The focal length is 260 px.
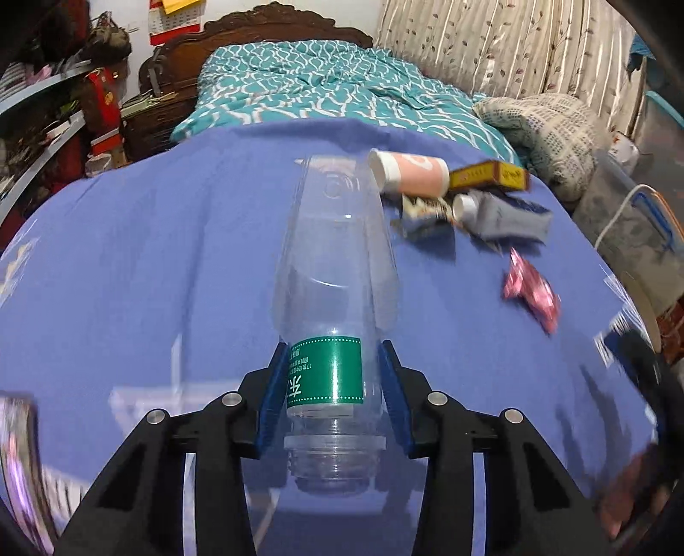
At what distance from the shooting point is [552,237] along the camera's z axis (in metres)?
0.29

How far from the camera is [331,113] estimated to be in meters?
0.53

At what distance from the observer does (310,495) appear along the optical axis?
0.10 m

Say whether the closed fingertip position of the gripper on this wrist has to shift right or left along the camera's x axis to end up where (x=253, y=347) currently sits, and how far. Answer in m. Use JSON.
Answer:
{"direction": "left", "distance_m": 0.048}

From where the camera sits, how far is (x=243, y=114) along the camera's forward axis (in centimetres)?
38.9

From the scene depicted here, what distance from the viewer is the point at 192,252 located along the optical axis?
0.18 meters

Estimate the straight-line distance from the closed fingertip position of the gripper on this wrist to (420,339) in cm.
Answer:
6.5

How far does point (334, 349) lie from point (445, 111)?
2.906 feet

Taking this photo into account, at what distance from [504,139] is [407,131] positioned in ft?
1.47

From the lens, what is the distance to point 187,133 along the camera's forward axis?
15.49 inches

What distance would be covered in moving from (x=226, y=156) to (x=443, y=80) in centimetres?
167.1

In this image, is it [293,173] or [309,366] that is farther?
[293,173]

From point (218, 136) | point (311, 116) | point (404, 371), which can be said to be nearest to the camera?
point (404, 371)

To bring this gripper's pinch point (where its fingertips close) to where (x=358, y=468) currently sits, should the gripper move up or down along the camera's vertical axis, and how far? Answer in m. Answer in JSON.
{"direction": "down", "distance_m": 0.033}

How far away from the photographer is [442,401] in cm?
7.3

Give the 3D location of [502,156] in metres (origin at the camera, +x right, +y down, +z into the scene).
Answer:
(0.440, -0.348, 0.528)

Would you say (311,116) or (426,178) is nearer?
(426,178)

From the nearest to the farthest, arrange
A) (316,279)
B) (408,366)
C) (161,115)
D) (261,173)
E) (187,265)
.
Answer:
(316,279) → (408,366) → (187,265) → (261,173) → (161,115)

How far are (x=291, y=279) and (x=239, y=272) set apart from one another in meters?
0.08

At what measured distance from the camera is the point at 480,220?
0.22 m

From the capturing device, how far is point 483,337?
16.9 centimetres

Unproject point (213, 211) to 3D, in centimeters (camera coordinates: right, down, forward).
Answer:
(-11.4, -7.2, 22.1)

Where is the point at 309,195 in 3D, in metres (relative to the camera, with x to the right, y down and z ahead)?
(-0.015, -0.053, 0.144)

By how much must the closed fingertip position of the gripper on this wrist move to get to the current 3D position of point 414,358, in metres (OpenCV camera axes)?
(0.049, 0.009, 0.023)

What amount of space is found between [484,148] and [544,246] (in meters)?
0.38

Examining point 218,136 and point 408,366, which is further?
point 218,136

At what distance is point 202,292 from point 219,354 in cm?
4.8
